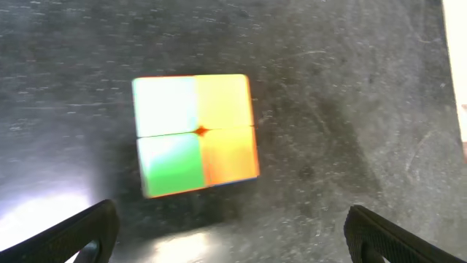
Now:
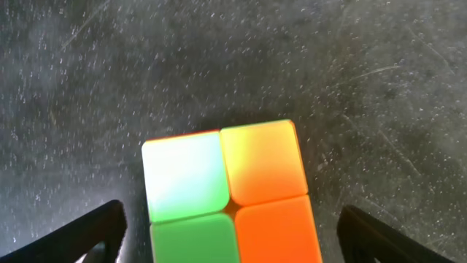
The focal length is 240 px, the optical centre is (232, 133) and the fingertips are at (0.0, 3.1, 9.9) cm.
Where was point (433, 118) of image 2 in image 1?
[341, 93]
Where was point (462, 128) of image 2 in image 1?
[358, 102]
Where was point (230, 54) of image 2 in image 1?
[197, 22]
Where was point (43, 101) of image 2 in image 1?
[18, 38]
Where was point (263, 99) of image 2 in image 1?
[223, 64]
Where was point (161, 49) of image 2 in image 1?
[137, 7]
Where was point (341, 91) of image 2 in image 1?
[282, 65]
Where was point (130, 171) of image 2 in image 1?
[107, 111]
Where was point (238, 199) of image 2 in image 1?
[205, 125]
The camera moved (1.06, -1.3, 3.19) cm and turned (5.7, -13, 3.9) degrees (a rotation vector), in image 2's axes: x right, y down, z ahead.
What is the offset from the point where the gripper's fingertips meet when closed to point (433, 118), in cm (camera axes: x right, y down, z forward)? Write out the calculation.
Match in image 1: (341, 93)
Lens distortion: small, but the parallax is too slight for a reliable depth
Estimated depth: about 14.1 cm
Right of the camera = (x - centre x) * depth / focal length = (433 - 232) * 14.1 / 240 = 11.8 cm
Down from the camera = (y - centre y) * depth / focal length = (118 - 133) * 14.1 / 240 = -0.9 cm
Offset = (right, down, depth) - fingertips = (11.8, -0.9, 14.1) - (0.0, 3.1, 9.9) = (11.8, -4.0, 4.2) cm
Would closing now pinch that exact spot? no
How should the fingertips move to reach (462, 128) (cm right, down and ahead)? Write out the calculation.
Match in image 1: (358, 102)
Lens distortion: small
Without the rotation = (358, 102) rotated by (-5.7, 13, -3.9) degrees = (434, 111)
Shift in x = 434 - 462 = -28 px
Pixels from centre = 434 - 232 = 202 px
Depth = (focal length * move right - pixels from centre * move ahead) / shift = (240 * 1.06 - 202 * 3.19) / (-28) = (254.4 - 644.38) / (-28) = -389.98 / (-28) = 13.9 cm
Right of the camera: about 13.5 cm
Down from the camera: about -0.3 cm
Offset = (right, down, depth) - fingertips = (13.5, -0.3, 13.9) - (0.0, 3.1, 9.9) = (13.5, -3.4, 4.0) cm
Would closing now pinch that exact spot? no
